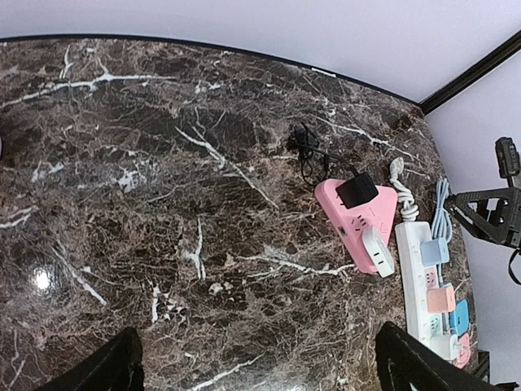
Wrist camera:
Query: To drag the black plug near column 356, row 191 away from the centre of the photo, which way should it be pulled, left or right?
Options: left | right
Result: right
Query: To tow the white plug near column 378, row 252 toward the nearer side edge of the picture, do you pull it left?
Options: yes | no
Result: no
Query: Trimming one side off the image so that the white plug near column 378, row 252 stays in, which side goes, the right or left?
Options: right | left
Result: left
